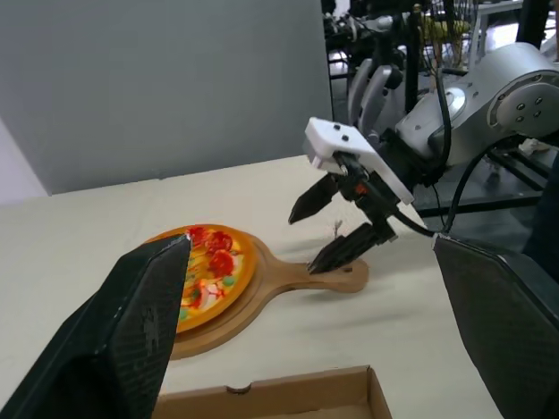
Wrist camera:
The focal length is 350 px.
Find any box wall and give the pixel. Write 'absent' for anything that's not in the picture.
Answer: (289, 399)
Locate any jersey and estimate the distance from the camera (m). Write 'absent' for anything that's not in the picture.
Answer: absent
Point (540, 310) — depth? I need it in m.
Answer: roughly 0.061m
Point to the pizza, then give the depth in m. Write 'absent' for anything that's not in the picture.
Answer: (205, 273), 0.370m
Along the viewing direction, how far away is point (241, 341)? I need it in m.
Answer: roughly 0.320m
